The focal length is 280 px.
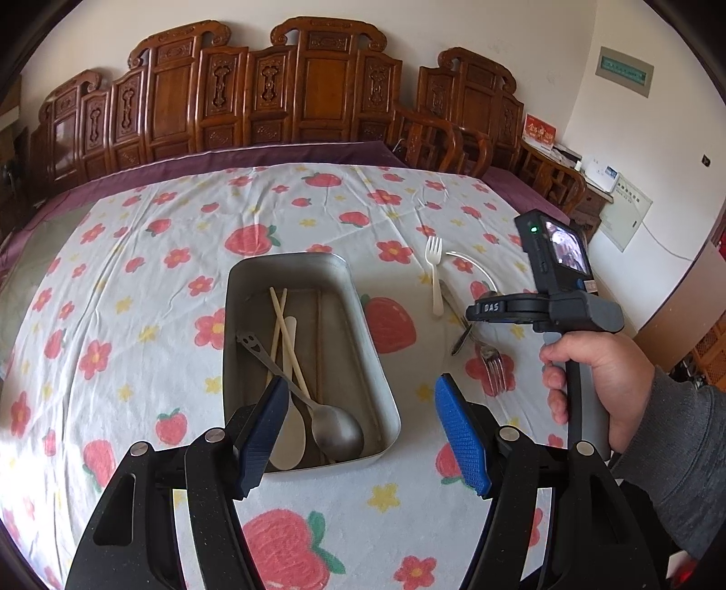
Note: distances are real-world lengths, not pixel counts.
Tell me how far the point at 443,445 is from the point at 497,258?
1.132 feet

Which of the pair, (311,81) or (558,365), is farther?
(311,81)

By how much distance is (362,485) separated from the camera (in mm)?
194

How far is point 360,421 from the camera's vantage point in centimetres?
23.2

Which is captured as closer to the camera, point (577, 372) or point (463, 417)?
point (463, 417)

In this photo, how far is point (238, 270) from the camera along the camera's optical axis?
0.857 ft

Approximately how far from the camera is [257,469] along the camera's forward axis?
0.250ft

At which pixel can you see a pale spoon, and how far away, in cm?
(288, 436), 19.9 cm

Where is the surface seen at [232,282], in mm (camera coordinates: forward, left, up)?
(249, 126, 26)

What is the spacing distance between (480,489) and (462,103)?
62.60 inches

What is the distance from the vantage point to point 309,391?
0.794ft

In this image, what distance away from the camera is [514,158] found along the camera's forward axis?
1.293 m

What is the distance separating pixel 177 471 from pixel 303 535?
0.518 feet

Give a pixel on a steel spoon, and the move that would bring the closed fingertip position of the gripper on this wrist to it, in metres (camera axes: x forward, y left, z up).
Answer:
(336, 429), offset (0.077, 0.021, -0.062)

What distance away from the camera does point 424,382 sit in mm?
267

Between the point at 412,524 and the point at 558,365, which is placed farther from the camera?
the point at 558,365

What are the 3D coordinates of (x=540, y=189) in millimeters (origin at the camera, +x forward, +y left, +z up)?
(1181, -958, 647)

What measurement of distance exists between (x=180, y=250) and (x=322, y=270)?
0.229 metres

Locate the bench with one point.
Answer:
(321,87)

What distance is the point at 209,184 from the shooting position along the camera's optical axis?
1.592ft
